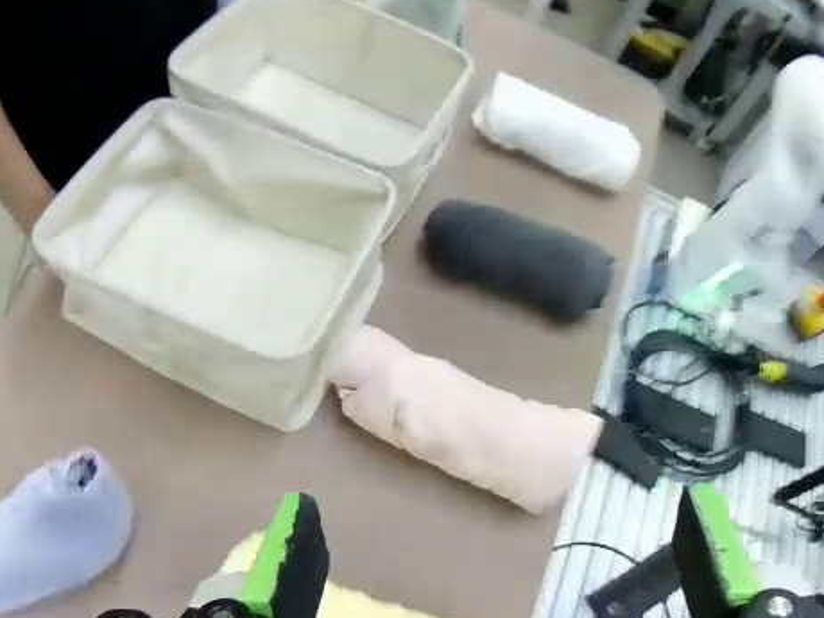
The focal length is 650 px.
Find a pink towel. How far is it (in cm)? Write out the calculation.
Pixel: (518, 448)
Edges: (334, 372), (577, 469)
Span in the image = √((577 - 334)² + (469 - 372)²) = 262 px
Real span ≈ 23.3 cm
Distance = focal length × real span / span in the image = 650 × 23.3 / 262 = 57.8 cm
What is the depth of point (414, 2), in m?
0.771
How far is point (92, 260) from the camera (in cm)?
56.6
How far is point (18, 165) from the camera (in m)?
0.556
